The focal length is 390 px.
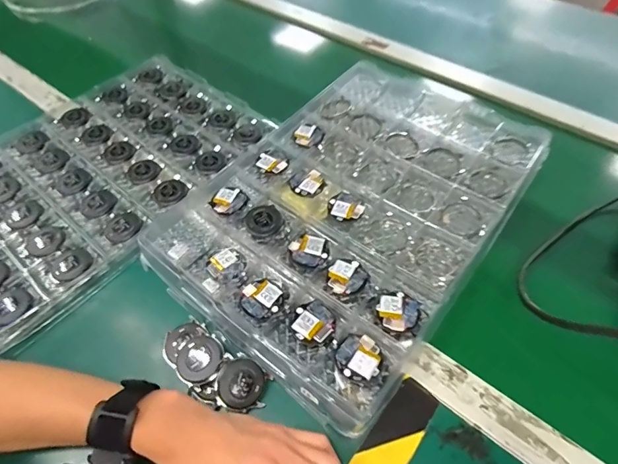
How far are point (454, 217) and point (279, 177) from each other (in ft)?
0.709

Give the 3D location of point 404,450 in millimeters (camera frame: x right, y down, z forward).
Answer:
(83, 190, 337)

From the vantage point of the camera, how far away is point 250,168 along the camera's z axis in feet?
1.642

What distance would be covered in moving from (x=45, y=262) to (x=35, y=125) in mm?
257

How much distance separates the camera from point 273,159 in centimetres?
49.8

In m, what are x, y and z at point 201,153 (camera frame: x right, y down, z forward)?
(-0.148, -0.109, 0.534)

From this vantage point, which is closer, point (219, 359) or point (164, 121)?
point (219, 359)

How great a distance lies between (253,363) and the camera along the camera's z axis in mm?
362

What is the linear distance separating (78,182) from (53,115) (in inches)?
6.67

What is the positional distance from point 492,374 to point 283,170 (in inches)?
16.68

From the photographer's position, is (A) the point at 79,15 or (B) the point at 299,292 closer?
(B) the point at 299,292

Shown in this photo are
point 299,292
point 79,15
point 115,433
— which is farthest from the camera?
point 79,15

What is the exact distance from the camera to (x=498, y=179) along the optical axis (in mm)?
472

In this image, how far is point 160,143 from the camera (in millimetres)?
559

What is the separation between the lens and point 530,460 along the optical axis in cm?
33.0

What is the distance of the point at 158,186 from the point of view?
0.499 m

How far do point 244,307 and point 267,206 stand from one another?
129 mm

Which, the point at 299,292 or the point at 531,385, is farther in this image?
the point at 531,385

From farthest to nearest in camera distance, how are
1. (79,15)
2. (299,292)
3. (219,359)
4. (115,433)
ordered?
(79,15) → (299,292) → (219,359) → (115,433)

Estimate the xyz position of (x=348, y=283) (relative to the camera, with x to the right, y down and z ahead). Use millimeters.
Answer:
(40, 52, 393)

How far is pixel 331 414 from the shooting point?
33.5 cm

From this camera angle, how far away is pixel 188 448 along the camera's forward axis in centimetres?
29.7

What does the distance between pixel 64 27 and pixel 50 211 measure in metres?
0.708
